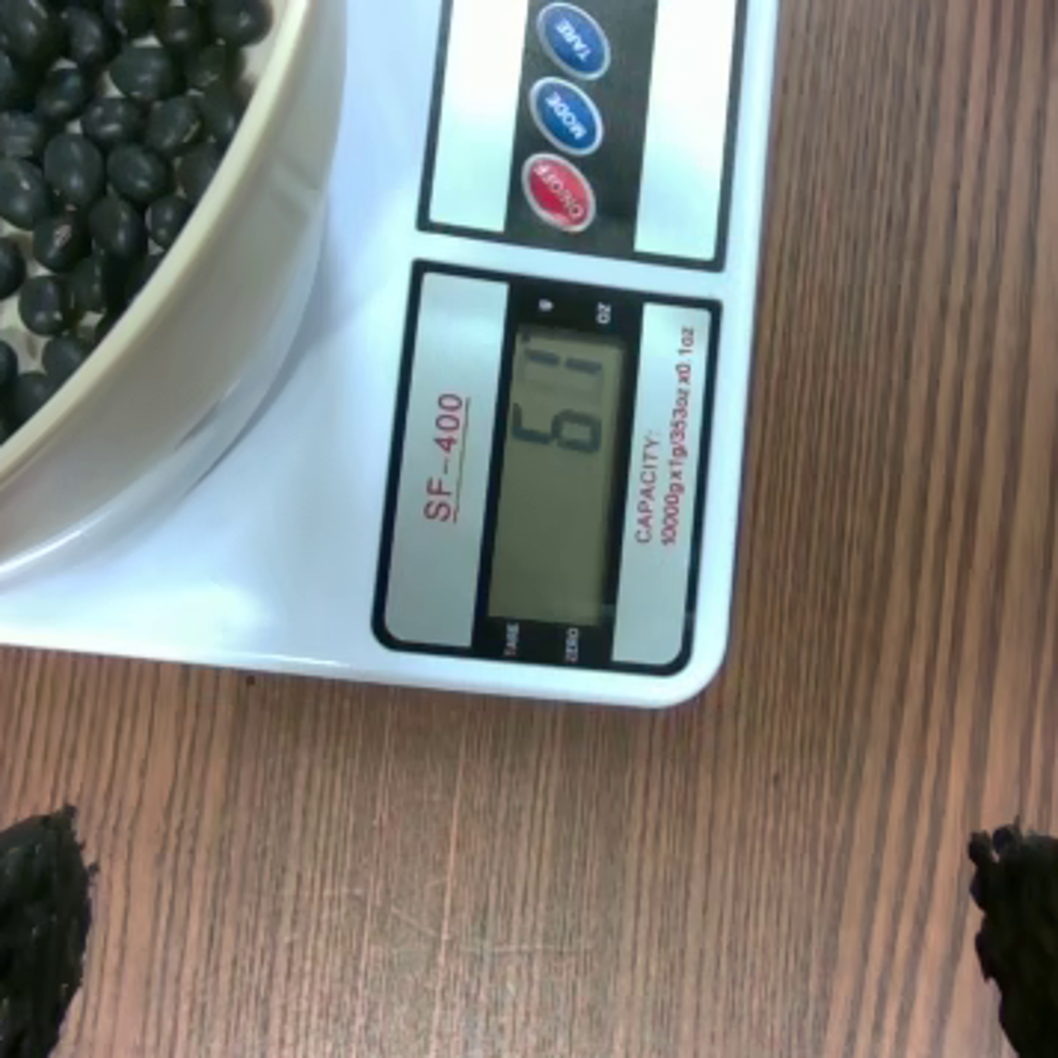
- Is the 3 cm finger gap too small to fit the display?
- no
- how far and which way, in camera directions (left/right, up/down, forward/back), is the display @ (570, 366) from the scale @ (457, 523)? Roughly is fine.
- 2 cm right / 3 cm up / 0 cm forward
